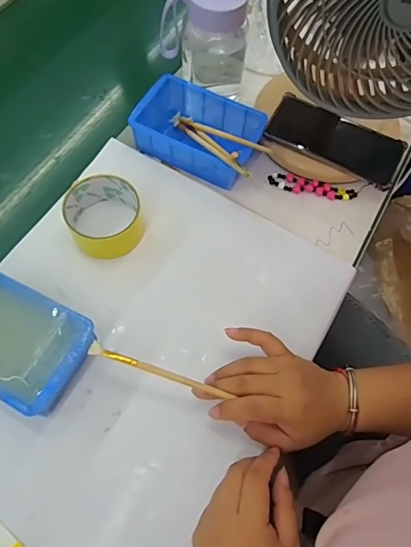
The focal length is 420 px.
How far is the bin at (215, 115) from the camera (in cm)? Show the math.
Edge pixels: (137, 104), (251, 155)
True size ≈ 15.6 cm
Apparent size = √((251 − 137)² + (155 − 104)²) = 125 px
Depth = focal length × true size / apparent size = 420 × 15.6 / 125 = 52.4 cm
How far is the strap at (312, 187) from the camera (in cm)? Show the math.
Edge pixels: (267, 177), (352, 198)
True size ≈ 11.0 cm
Apparent size = √((352 − 267)² + (198 − 177)²) = 88 px
Depth = focal length × true size / apparent size = 420 × 11.0 / 88 = 52.5 cm
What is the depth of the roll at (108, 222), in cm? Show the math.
Edge pixels: (103, 174), (103, 259)
True size ≈ 9.6 cm
Apparent size = 259 − 174 = 85 px
Depth = focal length × true size / apparent size = 420 × 9.6 / 85 = 47.4 cm
